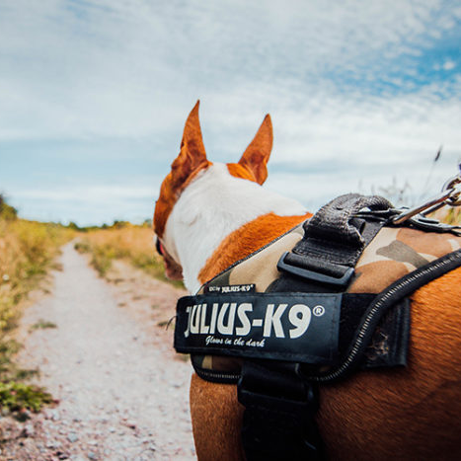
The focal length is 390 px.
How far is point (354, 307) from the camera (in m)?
0.237
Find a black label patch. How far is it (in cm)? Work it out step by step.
Location: (261, 325)
Edges: (176, 323), (338, 327)
Size in the image = √((338 - 176)² + (327 - 323)²) = 162 px
True size ≈ 11.0 cm
Distance from the camera = focal length · true size / size in the image = 390 · 11.0 / 162 = 26.5 cm
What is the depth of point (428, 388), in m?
0.209
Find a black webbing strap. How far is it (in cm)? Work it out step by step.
Location: (333, 243)
Edges: (275, 287), (375, 195)
Size in the image = √((375 - 275)² + (287 - 195)²) = 136 px
True size ≈ 9.4 cm
Distance from the camera = focal length · true size / size in the image = 390 · 9.4 / 136 = 27.0 cm
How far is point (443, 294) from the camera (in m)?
0.225
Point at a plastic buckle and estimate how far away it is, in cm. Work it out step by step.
Location: (314, 273)
Edges: (276, 265), (349, 279)
Size in the image = √((349 - 276)² + (279 - 265)²) = 74 px
True size ≈ 5.0 cm
Distance from the camera = focal length · true size / size in the image = 390 · 5.0 / 74 = 26.4 cm
